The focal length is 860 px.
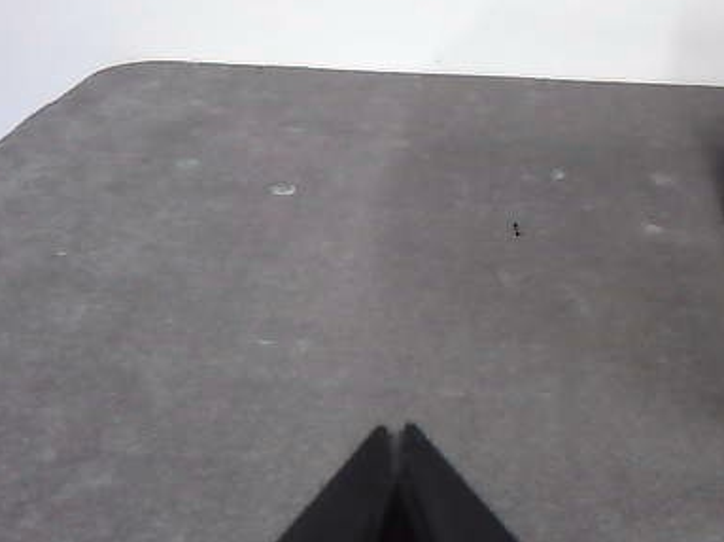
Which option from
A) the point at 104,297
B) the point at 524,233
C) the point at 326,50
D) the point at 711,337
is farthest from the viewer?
the point at 326,50

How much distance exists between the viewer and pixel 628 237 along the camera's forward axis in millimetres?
477

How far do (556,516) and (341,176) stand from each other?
0.992ft

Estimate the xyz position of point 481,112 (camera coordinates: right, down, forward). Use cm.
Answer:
(9.2, -12.3, 65.5)

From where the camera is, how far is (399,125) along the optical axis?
63.0 centimetres

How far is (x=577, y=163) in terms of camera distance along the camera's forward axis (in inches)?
22.42

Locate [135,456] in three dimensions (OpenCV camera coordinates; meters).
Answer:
(-0.084, 0.069, 0.328)

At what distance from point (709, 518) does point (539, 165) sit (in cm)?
31.1

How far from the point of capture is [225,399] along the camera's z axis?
1.167ft

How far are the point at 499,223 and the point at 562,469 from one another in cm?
20.0

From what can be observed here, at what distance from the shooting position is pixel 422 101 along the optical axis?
2.219 feet

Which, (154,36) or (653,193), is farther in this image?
(154,36)

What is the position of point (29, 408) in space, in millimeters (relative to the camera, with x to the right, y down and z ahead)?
(-132, 55, 352)

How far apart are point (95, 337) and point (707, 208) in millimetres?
354

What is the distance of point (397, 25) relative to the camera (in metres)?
0.72

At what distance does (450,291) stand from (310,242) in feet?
0.29

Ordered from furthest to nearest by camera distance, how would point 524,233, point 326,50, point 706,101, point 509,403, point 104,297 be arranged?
point 326,50 → point 706,101 → point 524,233 → point 104,297 → point 509,403

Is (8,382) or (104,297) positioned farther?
(104,297)

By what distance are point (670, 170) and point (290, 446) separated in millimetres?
349

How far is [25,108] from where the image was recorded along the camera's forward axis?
0.79 m

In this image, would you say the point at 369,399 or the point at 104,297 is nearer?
the point at 369,399

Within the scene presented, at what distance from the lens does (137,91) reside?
2.278 ft

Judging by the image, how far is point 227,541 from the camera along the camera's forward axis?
29.1 centimetres
